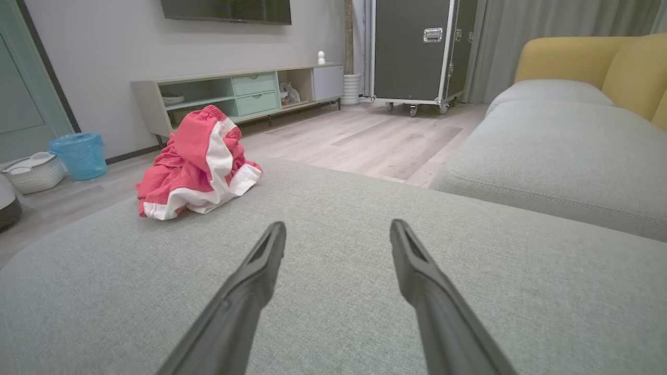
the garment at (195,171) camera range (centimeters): 36.0
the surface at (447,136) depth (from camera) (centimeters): 192.9
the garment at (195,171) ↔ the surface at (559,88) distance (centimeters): 201.2
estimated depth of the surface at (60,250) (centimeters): 32.7
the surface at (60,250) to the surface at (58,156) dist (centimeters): 166.0
